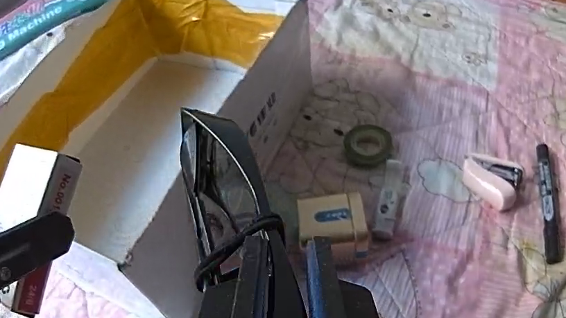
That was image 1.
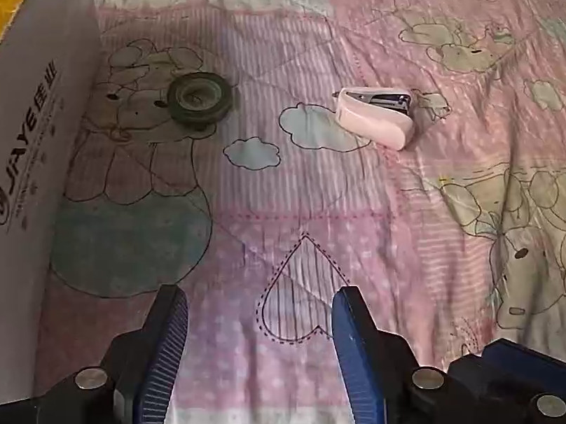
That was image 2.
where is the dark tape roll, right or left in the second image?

left

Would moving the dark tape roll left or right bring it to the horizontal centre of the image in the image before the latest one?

left

